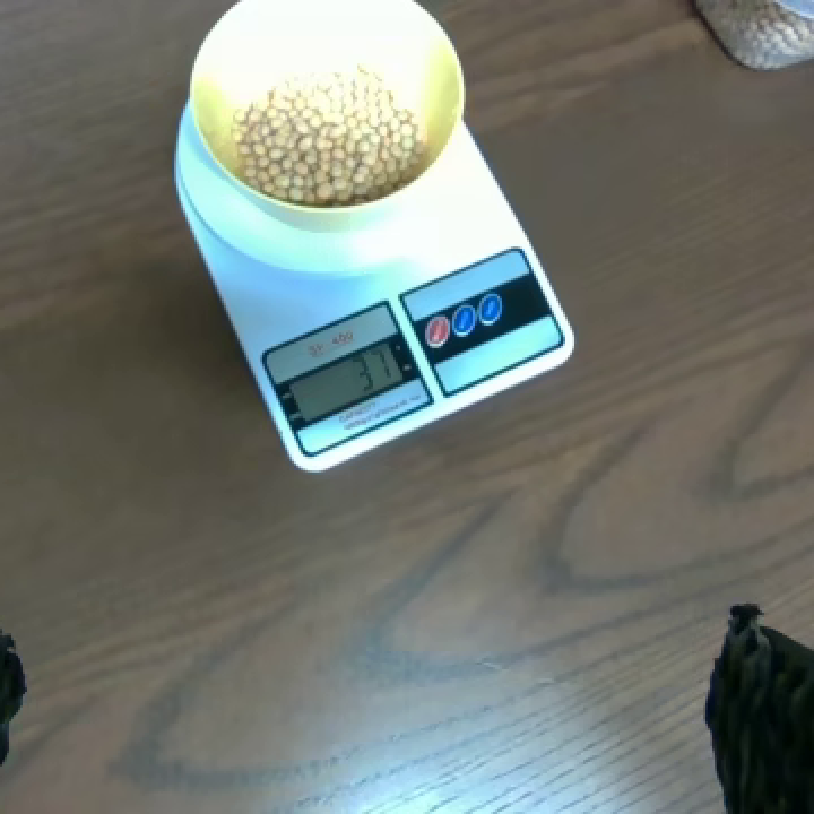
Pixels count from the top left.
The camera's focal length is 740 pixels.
- Are the gripper fingertips closer than 15 cm to the bowl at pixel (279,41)? Write 1 for yes and 0 for no.
- 0
- Measure the gap from the fingertips to the white scale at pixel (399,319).
- 27.3 cm.
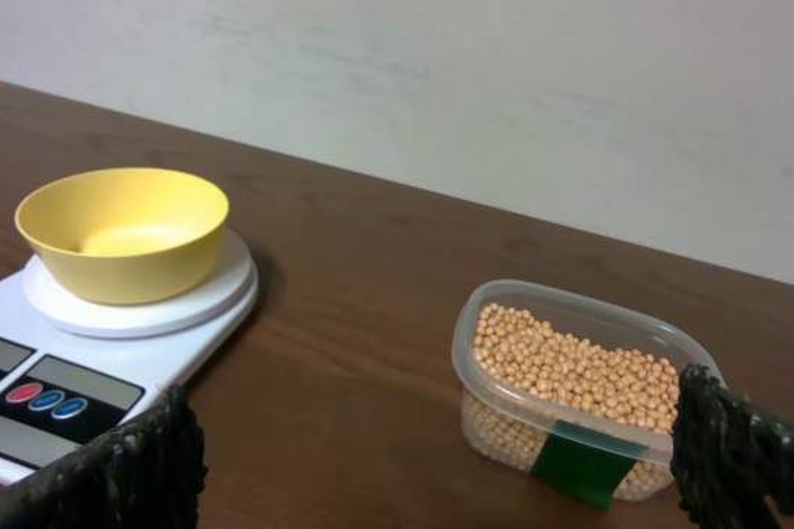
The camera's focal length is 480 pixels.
- Are the gripper fingertips closer than 60 cm to the pale-yellow bowl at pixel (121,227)? Write 1 for yes and 0 for no.
- 1
- Measure the gap from the fingertips to the white scale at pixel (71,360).
- 27.0 cm.
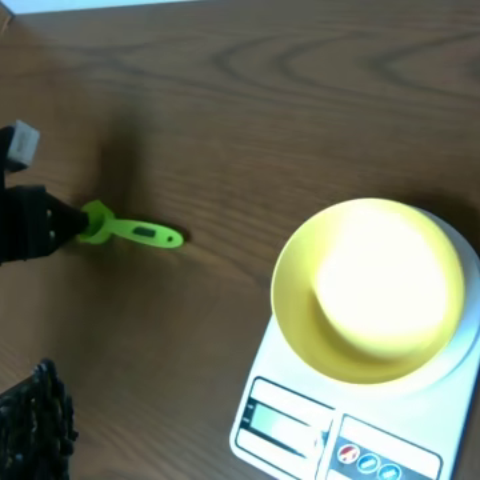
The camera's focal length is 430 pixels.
- Are the gripper fingertips closer than 50 cm to the white scale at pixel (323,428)? Write 1 for yes and 0 for no.
- 1
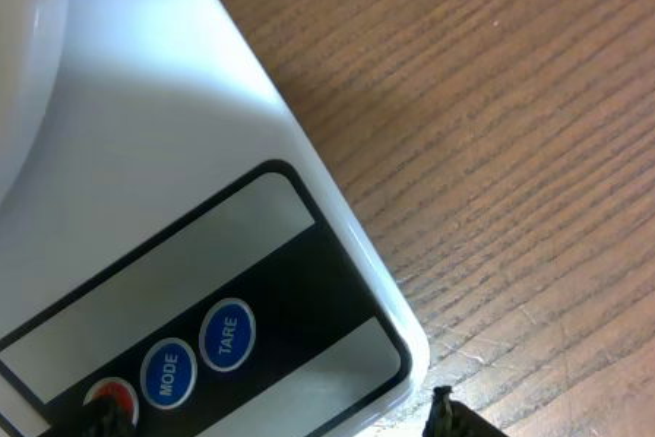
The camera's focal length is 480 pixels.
- Are the gripper fingertips closer than 1.9 cm to the white scale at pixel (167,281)? Write 1 for yes and 0 for no.
- 0
